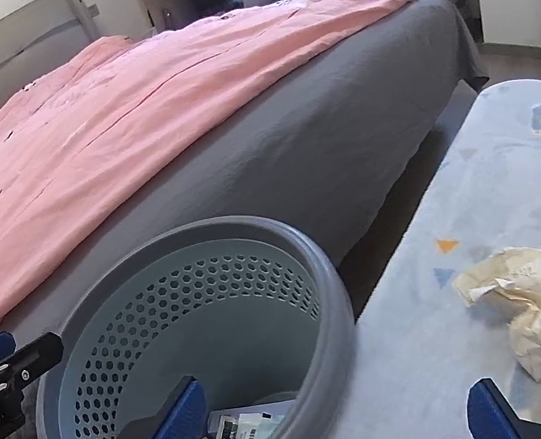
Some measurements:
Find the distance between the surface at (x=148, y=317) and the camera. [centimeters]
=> 38.6
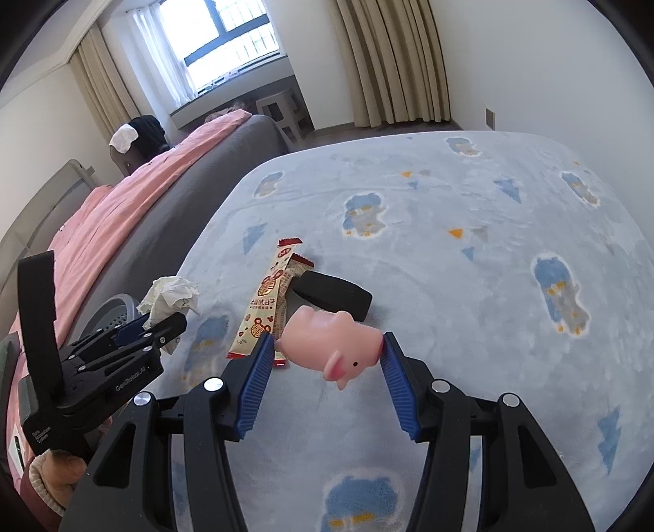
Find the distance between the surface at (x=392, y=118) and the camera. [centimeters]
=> 148.6
